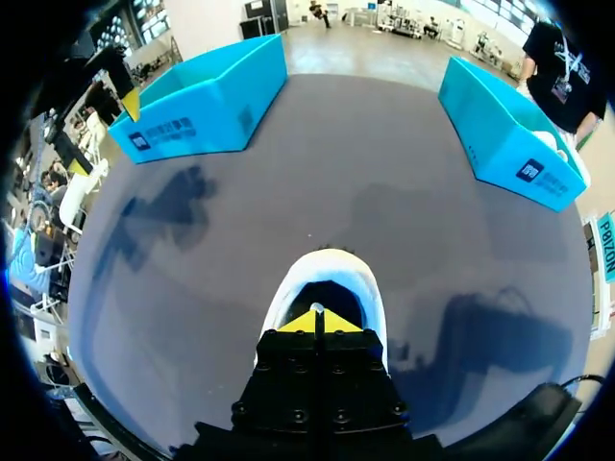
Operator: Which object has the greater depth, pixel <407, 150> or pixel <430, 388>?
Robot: pixel <407, 150>
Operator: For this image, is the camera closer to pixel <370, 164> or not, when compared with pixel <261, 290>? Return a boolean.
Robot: false
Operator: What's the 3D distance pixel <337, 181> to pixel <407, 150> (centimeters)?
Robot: 14.0 centimeters
